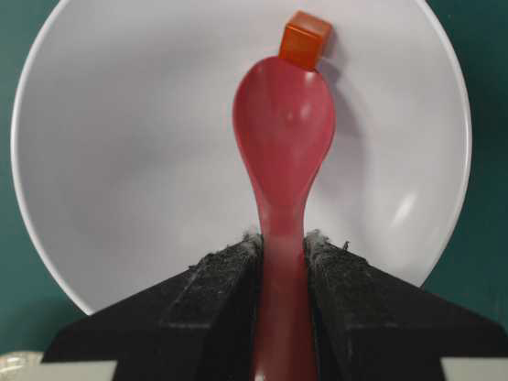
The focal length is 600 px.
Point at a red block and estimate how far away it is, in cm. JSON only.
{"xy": [307, 41], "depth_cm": 21.4}
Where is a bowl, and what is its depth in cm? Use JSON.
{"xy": [138, 165], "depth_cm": 24.2}
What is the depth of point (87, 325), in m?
0.09
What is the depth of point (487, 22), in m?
0.26
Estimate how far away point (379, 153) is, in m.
0.23
